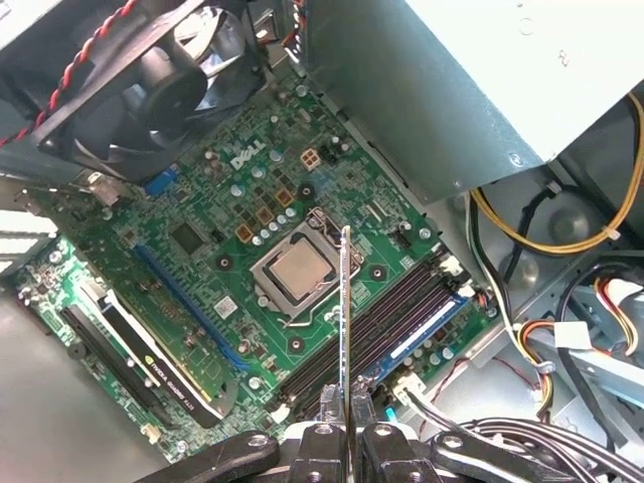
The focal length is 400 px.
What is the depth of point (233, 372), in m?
0.275
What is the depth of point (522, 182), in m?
0.293
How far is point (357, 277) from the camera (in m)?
0.277
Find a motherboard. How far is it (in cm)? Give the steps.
Location: (186, 284)
Endpoints: (71, 355), (407, 199)
Size in the image = √((407 - 71)² + (355 - 199)²) = 370 px
Real size ≈ 25.2 cm
Distance from the camera = focal length × real size / size in the image = 400 × 25.2 / 370 = 27.2 cm
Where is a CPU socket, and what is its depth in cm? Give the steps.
Location: (296, 274)
Endpoints: (279, 242), (328, 294)
Size in the image = √((328 - 279)² + (294 - 242)²) = 71 px
Real size ≈ 4.9 cm
Distance from the camera = focal length × real size / size in the image = 400 × 4.9 / 71 = 27.6 cm
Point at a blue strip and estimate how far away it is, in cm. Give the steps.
Location: (142, 251)
Endpoints: (137, 245), (244, 369)
Size in the image = √((244 - 137)² + (369 - 245)²) = 164 px
Real size ≈ 11.0 cm
Distance from the camera = focal length × real size / size in the image = 400 × 11.0 / 164 = 26.8 cm
